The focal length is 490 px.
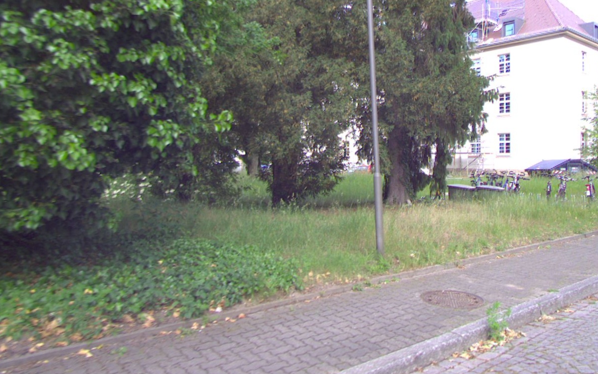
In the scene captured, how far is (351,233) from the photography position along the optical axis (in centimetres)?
765

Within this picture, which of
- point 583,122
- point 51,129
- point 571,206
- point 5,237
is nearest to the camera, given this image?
point 51,129

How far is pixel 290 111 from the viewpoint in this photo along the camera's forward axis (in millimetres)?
9889

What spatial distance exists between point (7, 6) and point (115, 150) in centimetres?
175

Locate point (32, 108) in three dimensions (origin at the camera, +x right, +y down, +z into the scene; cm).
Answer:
(-200, -57, 380)

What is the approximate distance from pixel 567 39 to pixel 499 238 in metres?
37.7

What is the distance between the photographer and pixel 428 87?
11.1 meters

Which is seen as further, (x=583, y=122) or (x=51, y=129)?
(x=583, y=122)

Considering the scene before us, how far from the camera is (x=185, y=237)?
7167 millimetres

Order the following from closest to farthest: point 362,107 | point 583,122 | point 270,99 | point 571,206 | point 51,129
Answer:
point 51,129 → point 270,99 → point 362,107 → point 571,206 → point 583,122

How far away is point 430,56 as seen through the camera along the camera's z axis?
1184cm

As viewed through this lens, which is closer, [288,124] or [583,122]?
[288,124]

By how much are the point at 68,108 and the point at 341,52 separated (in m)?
8.06

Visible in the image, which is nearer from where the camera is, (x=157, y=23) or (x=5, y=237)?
(x=157, y=23)

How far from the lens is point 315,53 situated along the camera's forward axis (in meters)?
12.0

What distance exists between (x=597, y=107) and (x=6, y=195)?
161 ft

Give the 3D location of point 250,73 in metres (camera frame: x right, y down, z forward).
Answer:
(-0.92, -2.13, 9.54)

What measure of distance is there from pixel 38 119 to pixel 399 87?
8.64 meters

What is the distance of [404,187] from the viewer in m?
14.9

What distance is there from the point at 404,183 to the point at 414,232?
7.02 metres

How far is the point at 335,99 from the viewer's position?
9.65 m

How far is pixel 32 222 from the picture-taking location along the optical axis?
4.27 meters

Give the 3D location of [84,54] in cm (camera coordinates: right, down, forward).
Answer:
(-195, -117, 456)
